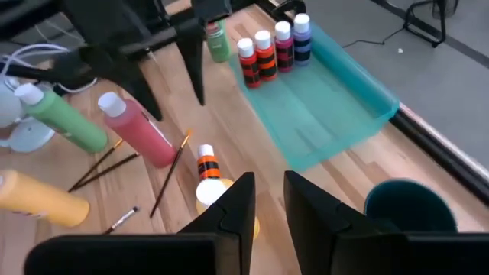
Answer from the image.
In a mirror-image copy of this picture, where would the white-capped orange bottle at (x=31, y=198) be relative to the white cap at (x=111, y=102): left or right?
right
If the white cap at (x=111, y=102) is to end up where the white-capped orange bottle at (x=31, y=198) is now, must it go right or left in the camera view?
left
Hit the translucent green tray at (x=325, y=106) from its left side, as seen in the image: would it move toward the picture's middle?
no
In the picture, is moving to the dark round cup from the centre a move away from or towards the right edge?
towards
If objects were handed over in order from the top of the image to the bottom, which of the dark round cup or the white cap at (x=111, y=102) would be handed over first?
the white cap
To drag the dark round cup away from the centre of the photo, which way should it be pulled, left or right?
right
